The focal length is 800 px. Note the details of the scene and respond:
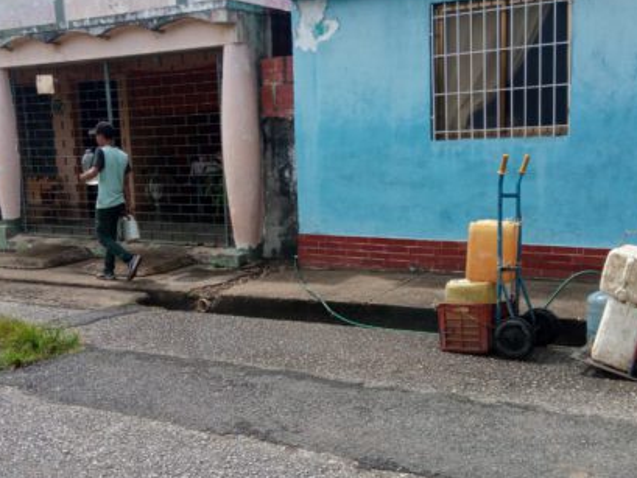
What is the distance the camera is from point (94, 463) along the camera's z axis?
13.6ft

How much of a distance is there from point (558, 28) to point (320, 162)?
9.23 ft

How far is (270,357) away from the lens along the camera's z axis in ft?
20.3

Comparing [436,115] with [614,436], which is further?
[436,115]

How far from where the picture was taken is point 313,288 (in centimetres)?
800

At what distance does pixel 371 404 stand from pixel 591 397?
1.37 m

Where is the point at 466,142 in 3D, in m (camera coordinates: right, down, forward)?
(1.46, -0.95, 7.91)

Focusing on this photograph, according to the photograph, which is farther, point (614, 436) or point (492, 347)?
point (492, 347)

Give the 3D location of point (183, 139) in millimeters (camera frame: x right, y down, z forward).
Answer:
(-1778, -1307, 10446)

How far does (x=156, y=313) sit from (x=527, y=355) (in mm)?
3711

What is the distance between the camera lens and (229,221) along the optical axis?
9895 mm

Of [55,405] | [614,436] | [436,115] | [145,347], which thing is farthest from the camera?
[436,115]

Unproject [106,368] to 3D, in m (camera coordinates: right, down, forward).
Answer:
(-1.58, 0.97, 5.92)

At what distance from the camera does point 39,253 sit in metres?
10.5

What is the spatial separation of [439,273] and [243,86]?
3.04m

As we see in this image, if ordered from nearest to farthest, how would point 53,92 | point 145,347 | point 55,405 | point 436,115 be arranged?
1. point 55,405
2. point 145,347
3. point 436,115
4. point 53,92

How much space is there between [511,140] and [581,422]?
3715 mm

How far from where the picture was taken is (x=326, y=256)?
29.3 ft

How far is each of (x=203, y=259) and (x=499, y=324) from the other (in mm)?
4666

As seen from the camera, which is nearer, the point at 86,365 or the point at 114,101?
the point at 86,365

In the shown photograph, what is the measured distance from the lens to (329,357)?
6154 mm

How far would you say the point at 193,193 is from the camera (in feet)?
34.2

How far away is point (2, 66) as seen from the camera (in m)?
10.9
